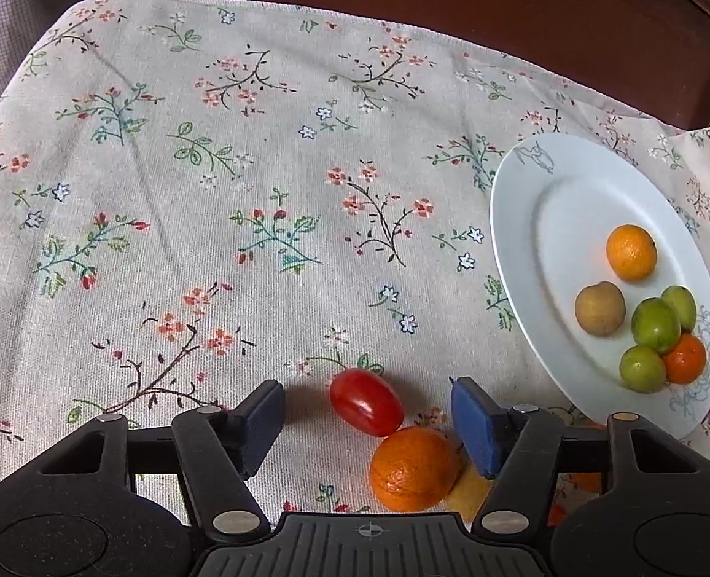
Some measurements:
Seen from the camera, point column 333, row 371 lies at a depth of 17.8 centimeters.
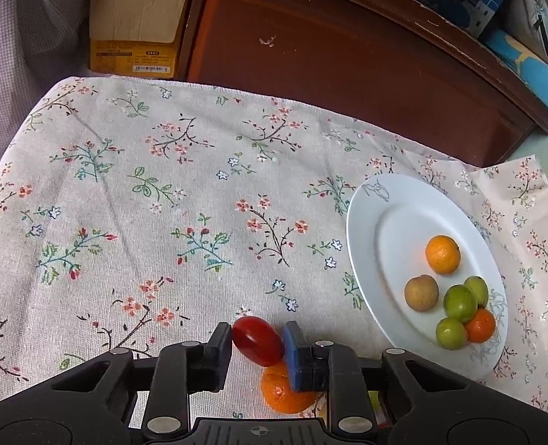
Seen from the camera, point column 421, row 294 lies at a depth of 21.6 centimeters.
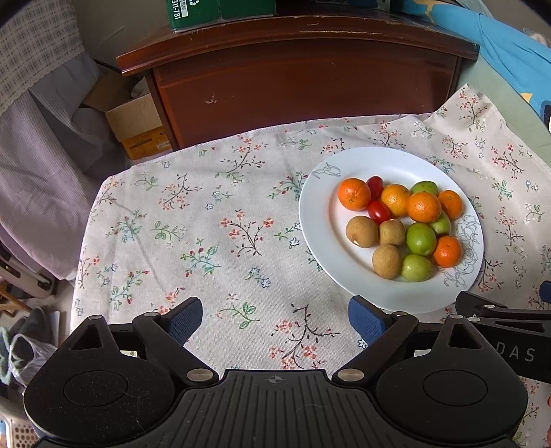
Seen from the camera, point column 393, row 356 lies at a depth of 7.0 centimeters.
